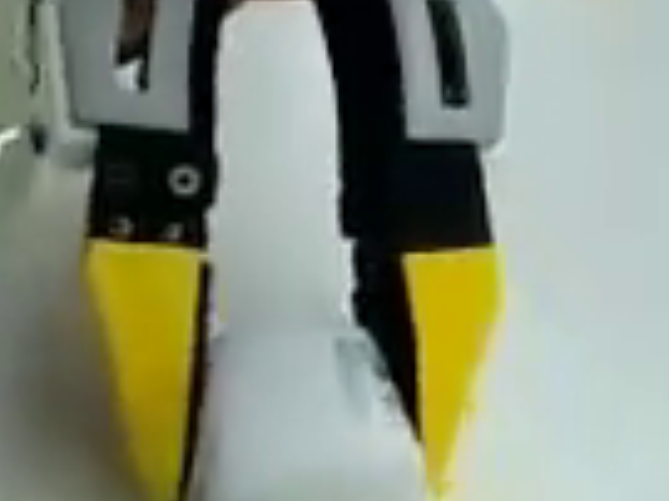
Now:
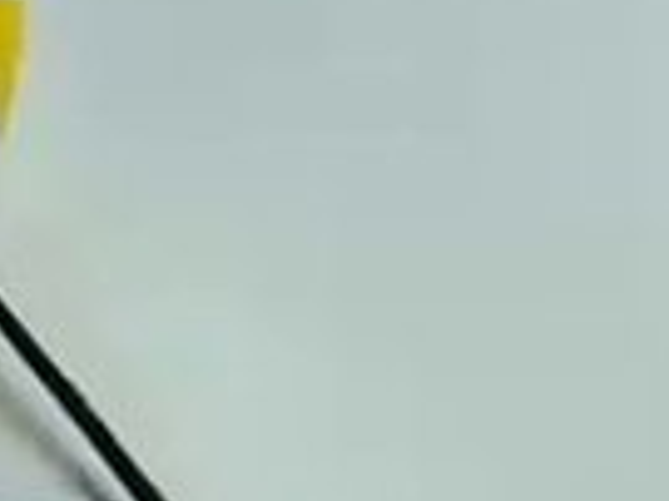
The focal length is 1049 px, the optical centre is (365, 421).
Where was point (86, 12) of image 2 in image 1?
[558, 208]
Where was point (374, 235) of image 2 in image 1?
out of view
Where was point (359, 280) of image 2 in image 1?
out of view
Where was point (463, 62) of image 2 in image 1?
out of view
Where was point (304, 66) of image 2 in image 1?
out of view
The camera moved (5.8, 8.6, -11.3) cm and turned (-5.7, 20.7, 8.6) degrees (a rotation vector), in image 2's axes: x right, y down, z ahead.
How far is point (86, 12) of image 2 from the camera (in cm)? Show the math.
In image 1: (558, 208)
Lens distortion: too large to triangulate
Estimated depth ≈ 46.6 cm
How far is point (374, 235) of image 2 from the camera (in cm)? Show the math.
In image 1: out of view, so can't triangulate
Estimated depth ≈ 30.7 cm
